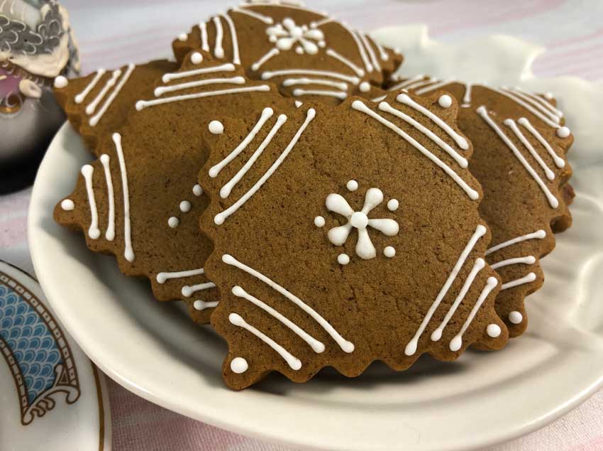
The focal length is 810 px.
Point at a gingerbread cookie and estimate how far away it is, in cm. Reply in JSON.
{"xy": [346, 238], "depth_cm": 20.5}
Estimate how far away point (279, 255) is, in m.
0.206
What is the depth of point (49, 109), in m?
0.267
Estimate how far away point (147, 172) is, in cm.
22.8
